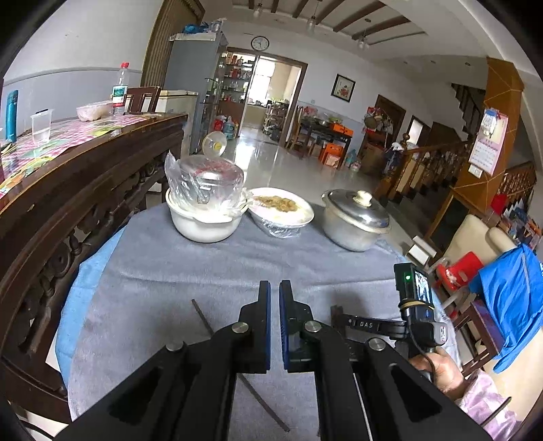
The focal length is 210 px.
Question: Which is the more faraway one, the spot at pixel x=271, y=111 or the spot at pixel x=118, y=331?
Answer: The spot at pixel x=271, y=111

Question: Is the spot at pixel x=263, y=260 less than 7 inches out from the lens? Yes or no?
Answer: No

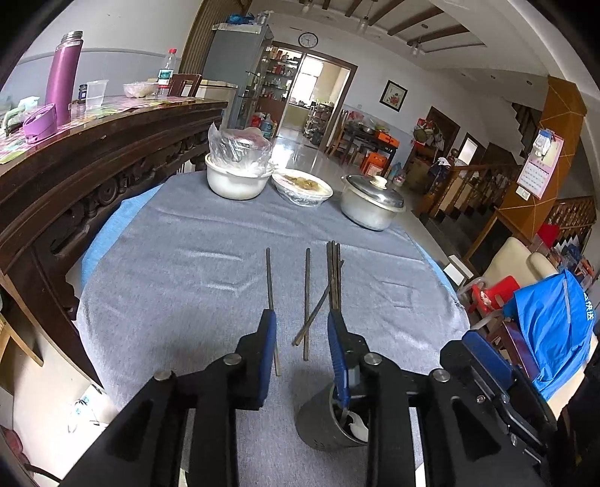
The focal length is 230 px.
Question: Which is the more faraway one, the spot at pixel x=129, y=231 or the spot at pixel x=221, y=178?
Answer: The spot at pixel x=221, y=178

Question: Is the spot at pixel x=122, y=245 less than 10 inches out from the lens? Yes or no?
Answer: No

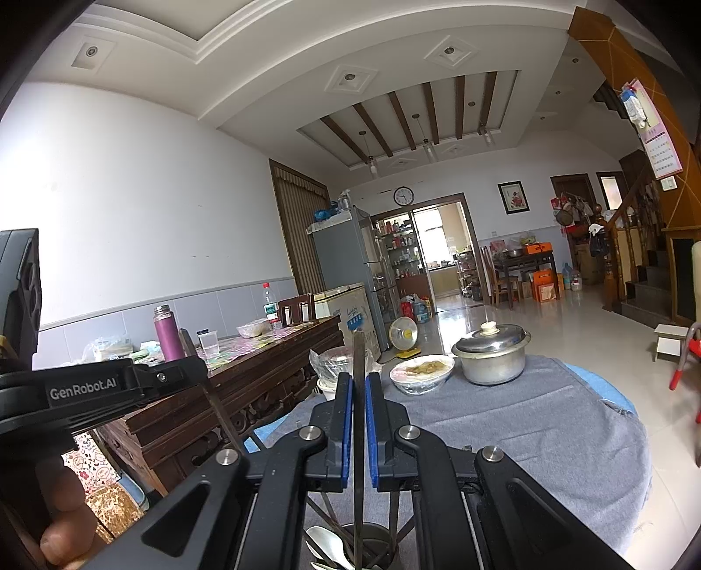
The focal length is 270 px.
Question: Which is the more faraway one, the spot at pixel x=167, y=382 or the spot at pixel x=276, y=480?
Answer: The spot at pixel x=167, y=382

Question: Is the spot at pixel x=463, y=401 less than 50 inches out from the lens? Yes or no?
Answer: Yes

